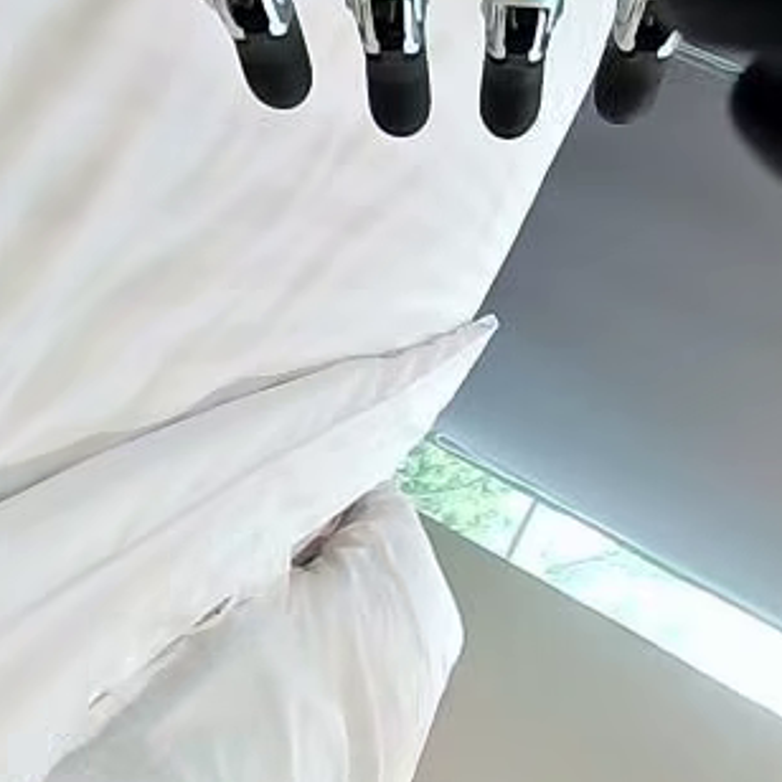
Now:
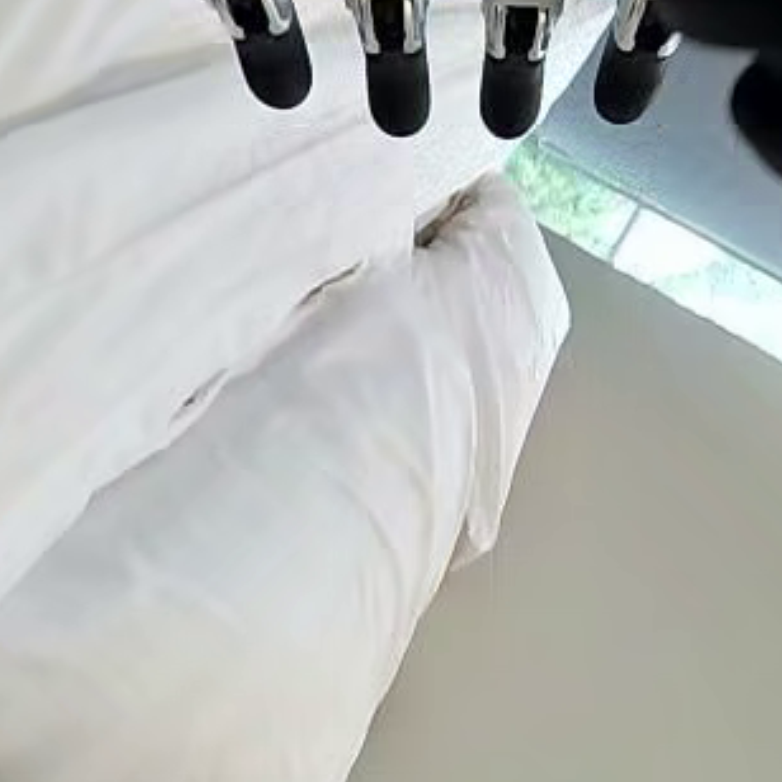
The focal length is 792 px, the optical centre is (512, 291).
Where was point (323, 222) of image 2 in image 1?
[193, 569]
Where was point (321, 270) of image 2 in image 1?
[182, 618]
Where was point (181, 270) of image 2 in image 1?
[25, 657]
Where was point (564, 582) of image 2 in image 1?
out of view
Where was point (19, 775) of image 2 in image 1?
out of view
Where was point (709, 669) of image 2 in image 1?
out of view
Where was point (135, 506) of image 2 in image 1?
out of view
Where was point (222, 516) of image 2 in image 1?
out of view
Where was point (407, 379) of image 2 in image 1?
[270, 734]
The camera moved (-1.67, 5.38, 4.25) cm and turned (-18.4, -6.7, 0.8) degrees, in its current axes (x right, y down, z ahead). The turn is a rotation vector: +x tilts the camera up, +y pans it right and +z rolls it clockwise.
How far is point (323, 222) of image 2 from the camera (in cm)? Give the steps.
In image 1: (193, 569)
Lens distortion: small
Corrected for the turn = (193, 569) rotated by (18.4, 6.7, -0.8) degrees = (313, 302)
Parallax in y = 302 - 222 = 80 px
Pixels from centre = 302 - 291 = 11 px
Depth = (focal length · move down - pixels from centre · move ahead) / parallax = (792 · 5.38 - 11 · 4.25) / 80 = (4260.96 - 46.75) / 80 = 4214.21 / 80 = 52.7 cm
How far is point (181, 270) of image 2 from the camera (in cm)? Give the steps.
In image 1: (25, 657)
Lens distortion: small
Corrected for the turn = (25, 657) rotated by (18.4, 6.7, -0.8) degrees = (182, 373)
Parallax in y = 373 - 270 = 103 px
Pixels from centre = 373 - 291 = 82 px
Depth = (focal length · move down - pixels from centre · move ahead) / parallax = (792 · 5.38 - 82 · 4.25) / 103 = (4260.96 - 348.5) / 103 = 3912.46 / 103 = 38.0 cm
